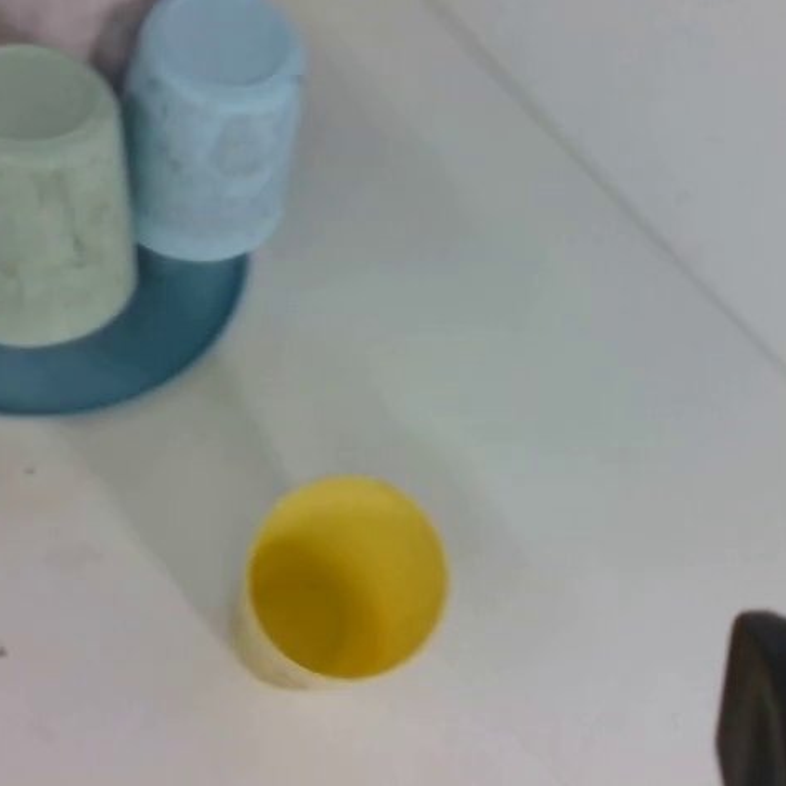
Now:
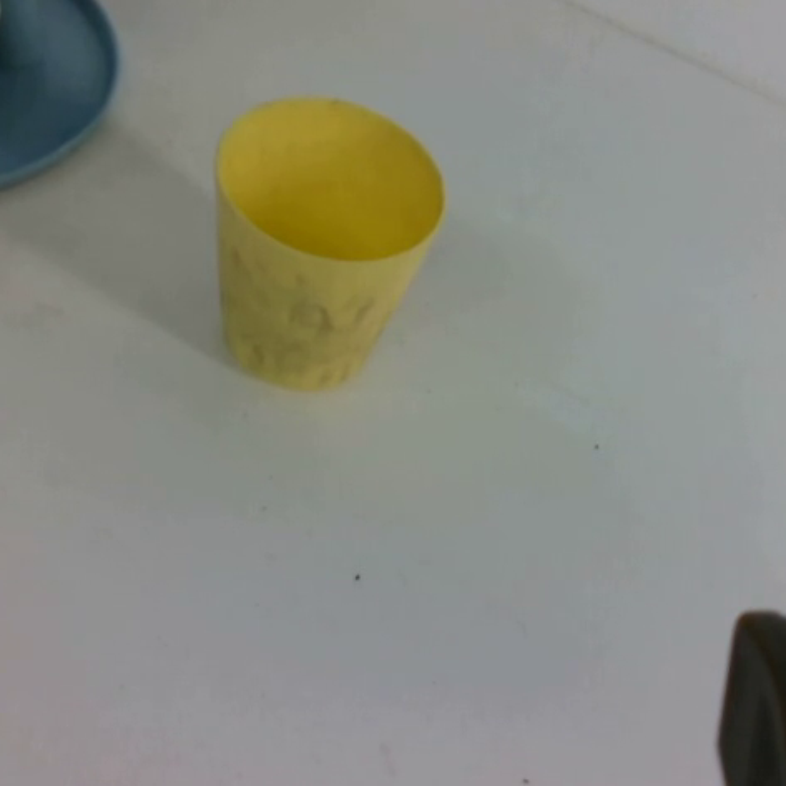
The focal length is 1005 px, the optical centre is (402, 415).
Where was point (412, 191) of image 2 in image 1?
[427, 580]
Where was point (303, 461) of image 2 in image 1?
[261, 765]
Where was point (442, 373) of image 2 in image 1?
[419, 697]
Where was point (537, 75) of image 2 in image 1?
[628, 373]
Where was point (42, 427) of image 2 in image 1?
[50, 677]
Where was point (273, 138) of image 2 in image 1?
[318, 503]
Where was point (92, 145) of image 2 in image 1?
[186, 375]
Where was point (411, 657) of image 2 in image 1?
out of view
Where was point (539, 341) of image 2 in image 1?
[520, 682]
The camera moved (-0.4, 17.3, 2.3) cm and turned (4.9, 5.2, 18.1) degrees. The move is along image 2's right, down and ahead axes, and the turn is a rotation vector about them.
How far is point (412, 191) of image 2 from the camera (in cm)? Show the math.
Match in image 1: (427, 580)
Lens distortion: small
Corrected for the turn = (427, 580) rotated by (-4.9, -5.2, -18.1) degrees = (401, 666)
Disparity in y = 666 - 191 = 475 px
Pixels from centre = 666 - 415 = 251 px
Depth = (focal length * move down - pixels from centre * move ahead) / disparity = (1005 * 17.3 - 251 * 2.3) / 475 = (17386.5 - 577.3) / 475 = 16809.2 / 475 = 35.4 cm
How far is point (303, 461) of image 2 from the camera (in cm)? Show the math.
Match in image 1: (261, 765)
Lens distortion: small
Corrected for the turn = (261, 765) rotated by (-4.9, -5.2, -18.1) degrees = (297, 911)
Disparity in y = 911 - 461 = 450 px
Pixels from centre = 911 - 415 = 496 px
Depth = (focal length * move down - pixels from centre * move ahead) / disparity = (1005 * 17.3 - 496 * 2.3) / 450 = (17386.5 - 1140.8) / 450 = 16245.7 / 450 = 36.1 cm
